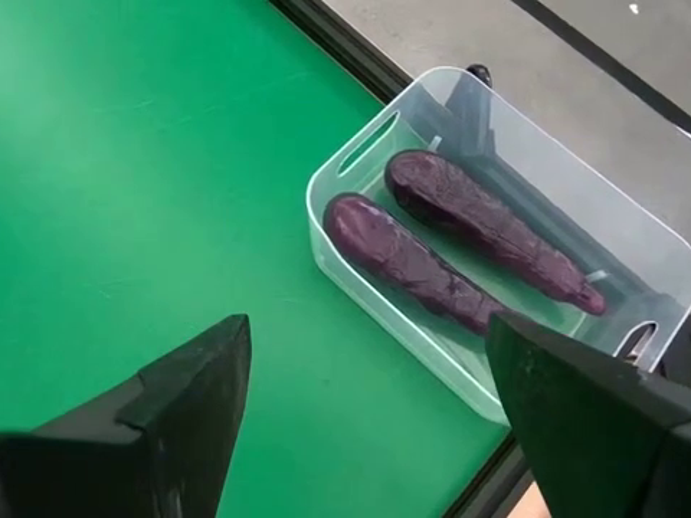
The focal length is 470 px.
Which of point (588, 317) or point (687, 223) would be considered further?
point (687, 223)

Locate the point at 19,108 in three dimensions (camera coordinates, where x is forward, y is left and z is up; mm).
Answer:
(324, 239, 110)

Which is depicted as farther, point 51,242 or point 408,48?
point 408,48

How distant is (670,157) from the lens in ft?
4.665

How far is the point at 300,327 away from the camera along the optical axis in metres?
0.306

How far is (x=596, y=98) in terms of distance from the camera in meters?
1.458

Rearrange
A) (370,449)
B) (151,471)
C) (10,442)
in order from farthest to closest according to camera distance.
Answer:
(370,449)
(151,471)
(10,442)

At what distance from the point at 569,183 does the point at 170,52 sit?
0.305 metres

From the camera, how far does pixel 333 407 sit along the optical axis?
0.293 meters

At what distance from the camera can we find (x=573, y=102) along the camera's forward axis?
144.2 cm

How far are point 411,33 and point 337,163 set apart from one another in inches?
53.61

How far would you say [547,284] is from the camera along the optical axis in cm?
30.9

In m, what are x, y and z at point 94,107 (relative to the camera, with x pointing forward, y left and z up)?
(0.332, 0.187, 0.113)

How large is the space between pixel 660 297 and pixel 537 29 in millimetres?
1500

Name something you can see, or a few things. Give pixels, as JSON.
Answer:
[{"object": "clear tub", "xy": [333, 167]}]

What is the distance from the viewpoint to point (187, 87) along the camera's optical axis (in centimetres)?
34.8

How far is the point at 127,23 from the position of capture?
1.178ft

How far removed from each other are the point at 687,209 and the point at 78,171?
1570 mm
